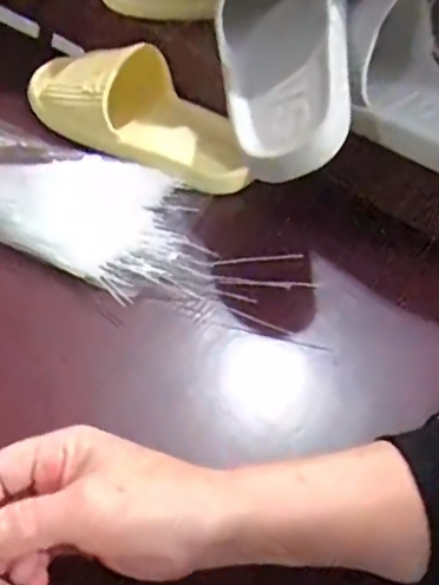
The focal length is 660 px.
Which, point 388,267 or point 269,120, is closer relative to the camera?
point 269,120

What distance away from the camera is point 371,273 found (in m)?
0.626

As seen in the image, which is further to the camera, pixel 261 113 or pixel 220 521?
pixel 261 113

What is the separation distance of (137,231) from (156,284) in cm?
5.5

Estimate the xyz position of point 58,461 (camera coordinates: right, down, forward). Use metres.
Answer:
(-0.077, 0.081, 0.315)

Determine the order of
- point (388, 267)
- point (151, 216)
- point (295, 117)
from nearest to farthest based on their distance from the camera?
point (295, 117) < point (151, 216) < point (388, 267)

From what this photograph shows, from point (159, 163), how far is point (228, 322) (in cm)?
17.3

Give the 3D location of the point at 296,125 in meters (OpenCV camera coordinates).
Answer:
(0.056, -0.121, 0.478)

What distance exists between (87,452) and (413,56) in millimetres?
397

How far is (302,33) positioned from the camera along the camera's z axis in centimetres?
49.6

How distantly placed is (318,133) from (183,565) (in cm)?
30.5

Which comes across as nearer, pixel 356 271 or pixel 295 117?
pixel 295 117

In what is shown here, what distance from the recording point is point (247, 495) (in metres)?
0.318

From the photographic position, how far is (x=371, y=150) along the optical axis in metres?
0.511

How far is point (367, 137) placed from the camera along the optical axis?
1.666 ft

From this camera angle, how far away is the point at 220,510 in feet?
1.012

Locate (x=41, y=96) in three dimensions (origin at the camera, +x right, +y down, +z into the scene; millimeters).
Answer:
(-172, -190, 633)

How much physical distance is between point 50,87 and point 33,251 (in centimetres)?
20.3

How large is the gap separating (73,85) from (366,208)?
289 mm

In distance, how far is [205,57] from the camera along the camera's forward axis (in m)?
0.630

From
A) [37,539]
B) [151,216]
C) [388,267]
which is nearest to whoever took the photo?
[37,539]

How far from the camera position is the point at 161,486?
304mm

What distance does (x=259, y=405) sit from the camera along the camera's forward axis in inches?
20.79
